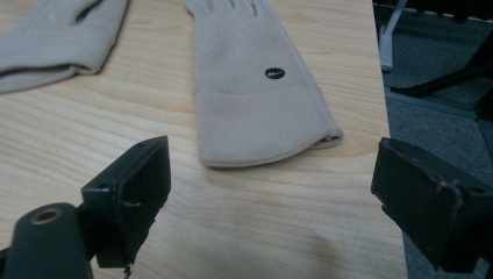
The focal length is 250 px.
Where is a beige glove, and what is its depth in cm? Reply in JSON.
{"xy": [264, 119], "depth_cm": 15.6}
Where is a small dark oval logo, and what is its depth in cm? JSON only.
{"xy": [274, 72], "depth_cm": 18.6}
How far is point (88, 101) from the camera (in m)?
0.17
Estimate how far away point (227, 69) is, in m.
0.18
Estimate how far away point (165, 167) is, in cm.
8.9
